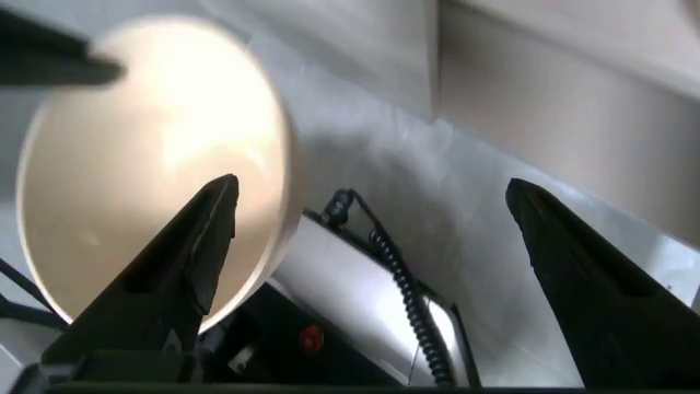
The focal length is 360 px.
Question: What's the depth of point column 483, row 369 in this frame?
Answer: About 59.8 cm

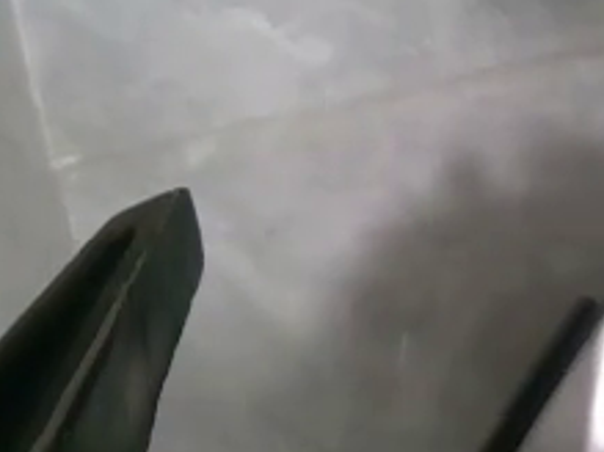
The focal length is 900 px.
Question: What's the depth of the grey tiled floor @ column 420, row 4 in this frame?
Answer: About 76.5 cm

